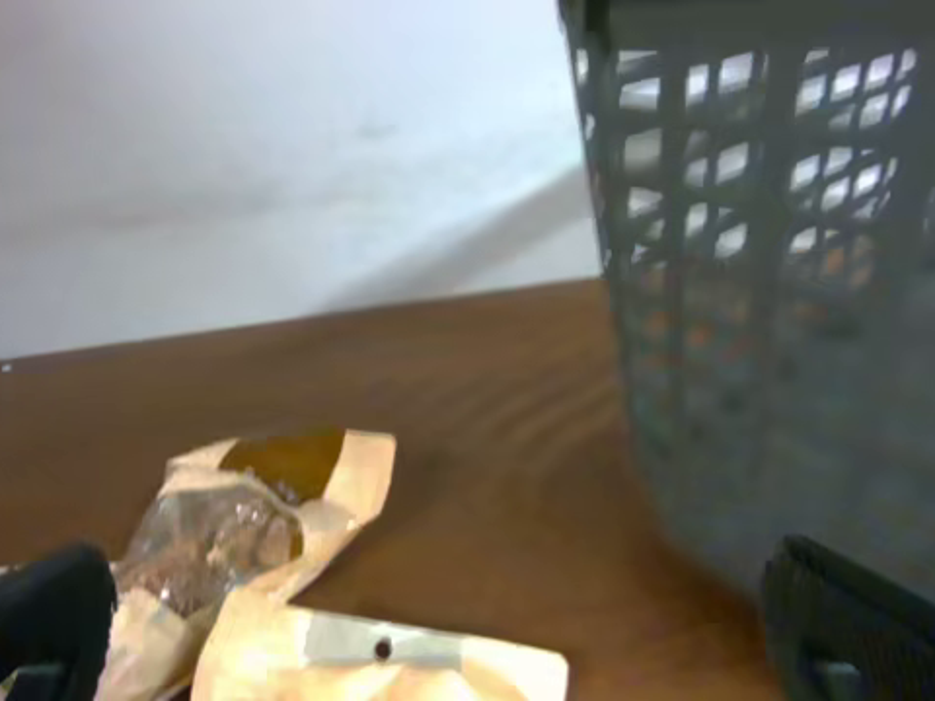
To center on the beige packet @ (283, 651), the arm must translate left.
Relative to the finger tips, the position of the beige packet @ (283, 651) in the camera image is lower.
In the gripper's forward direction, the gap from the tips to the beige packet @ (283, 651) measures 11 centimeters.
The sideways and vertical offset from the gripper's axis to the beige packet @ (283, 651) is 7 centimeters left and 16 centimeters down.
